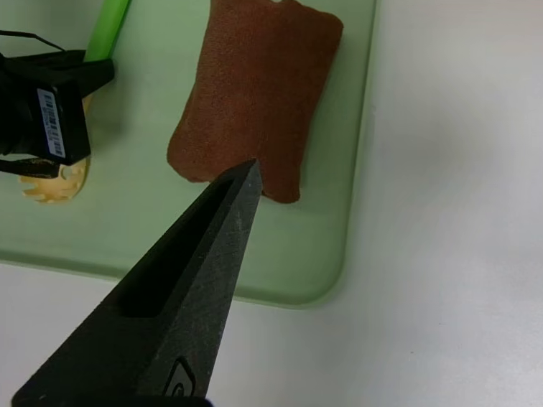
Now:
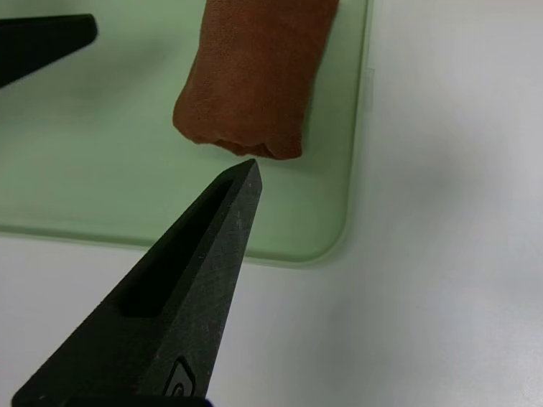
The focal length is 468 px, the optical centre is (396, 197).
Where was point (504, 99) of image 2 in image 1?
[508, 144]
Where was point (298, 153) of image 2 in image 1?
[296, 197]
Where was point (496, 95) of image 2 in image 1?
[500, 140]
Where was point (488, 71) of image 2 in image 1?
[493, 114]
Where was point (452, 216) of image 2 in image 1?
[450, 263]
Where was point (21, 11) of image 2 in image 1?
[10, 26]
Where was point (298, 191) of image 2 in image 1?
[295, 230]
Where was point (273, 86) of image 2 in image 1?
[272, 132]
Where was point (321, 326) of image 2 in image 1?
[316, 367]
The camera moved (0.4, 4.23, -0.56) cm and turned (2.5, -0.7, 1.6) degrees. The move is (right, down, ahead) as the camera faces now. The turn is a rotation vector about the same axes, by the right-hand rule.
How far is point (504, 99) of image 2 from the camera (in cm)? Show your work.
In image 1: (508, 144)
Lens distortion: small
Corrected for the turn = (508, 144) rotated by (-2.5, 0.7, -1.6) degrees = (512, 161)
Shift in y = 161 − 99 = 62 px
Pixels from centre = 161 − 197 = -36 px
Depth = (focal length × move down − pixels from centre × move ahead) / shift = (468 × 4.23 − (-36) × (-0.56)) / 62 = (1979.64 − 20.16) / 62 = 1959.48 / 62 = 31.6 cm
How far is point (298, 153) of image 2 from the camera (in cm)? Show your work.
In image 1: (296, 197)
Lens distortion: small
Corrected for the turn = (296, 197) rotated by (-2.5, 0.7, -1.6) degrees = (302, 220)
Shift in y = 220 − 153 = 67 px
Pixels from centre = 220 − 197 = 23 px
Depth = (focal length × move down − pixels from centre × move ahead) / shift = (468 × 4.23 − 23 × (-0.56)) / 67 = (1979.64 − (-12.88)) / 67 = 1992.52 / 67 = 29.7 cm
